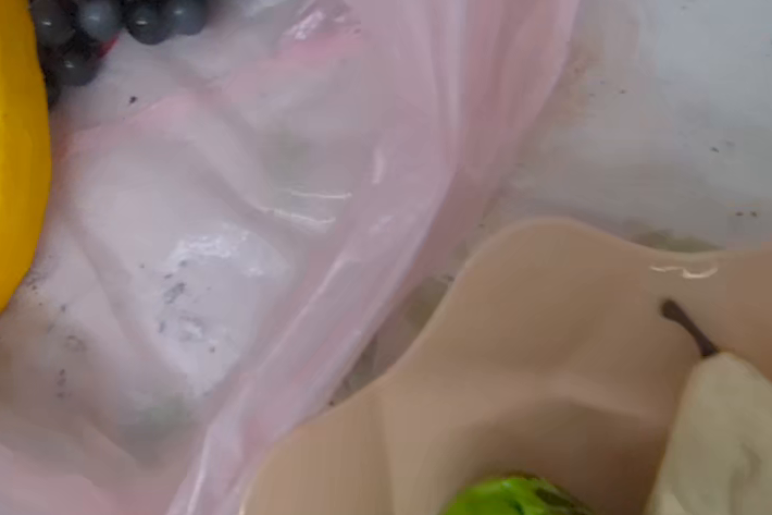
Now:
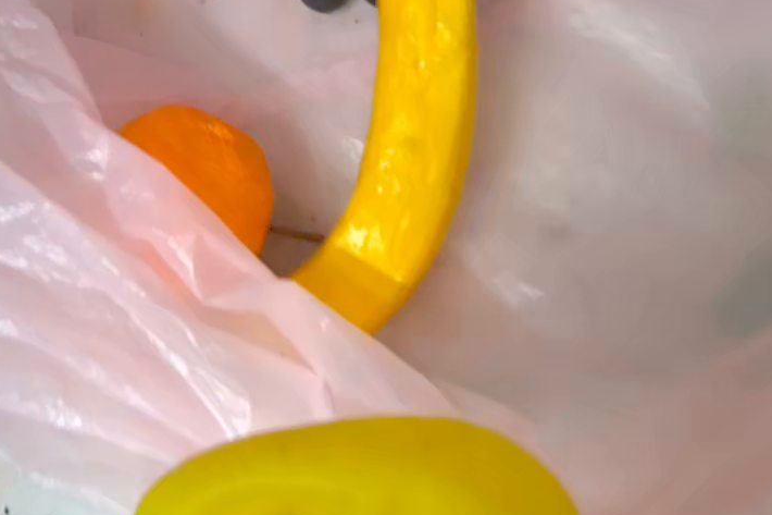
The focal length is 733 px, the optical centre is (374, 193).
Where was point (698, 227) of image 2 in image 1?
[284, 249]
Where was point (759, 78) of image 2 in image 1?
[305, 134]
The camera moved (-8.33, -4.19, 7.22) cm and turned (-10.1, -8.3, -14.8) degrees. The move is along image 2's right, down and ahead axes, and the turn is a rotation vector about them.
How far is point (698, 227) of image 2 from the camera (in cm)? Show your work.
In image 1: (284, 249)
Lens distortion: small
With the camera's turn undone = (284, 249) rotated by (10.1, 8.3, 14.8) degrees = (395, 110)
Shift in x = 395 - 698 = -303 px
Pixels from centre = 395 - 374 = 21 px
Depth = (focal length * move right - pixels from centre * move ahead) / shift = (733 * (-8.33) - 21 * 7.22) / (-303) = (-6105.89 - 151.62) / (-303) = -6257.51 / (-303) = 20.7 cm
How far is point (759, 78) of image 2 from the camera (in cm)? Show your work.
In image 1: (305, 134)
Lens distortion: small
With the camera's turn undone = (305, 134) rotated by (10.1, 8.3, 14.8) degrees = (445, 0)
Shift in x = 445 - 759 = -314 px
Pixels from centre = 445 - 374 = 71 px
Depth = (focal length * move right - pixels from centre * move ahead) / shift = (733 * (-8.33) - 71 * 7.22) / (-314) = (-6105.89 - 512.62) / (-314) = -6618.51 / (-314) = 21.1 cm
